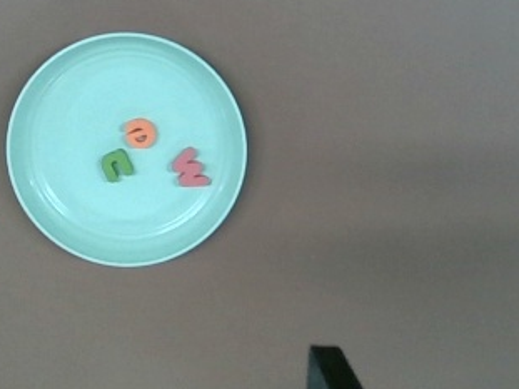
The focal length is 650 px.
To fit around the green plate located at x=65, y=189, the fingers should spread 201 mm.
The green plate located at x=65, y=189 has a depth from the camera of 560 mm.
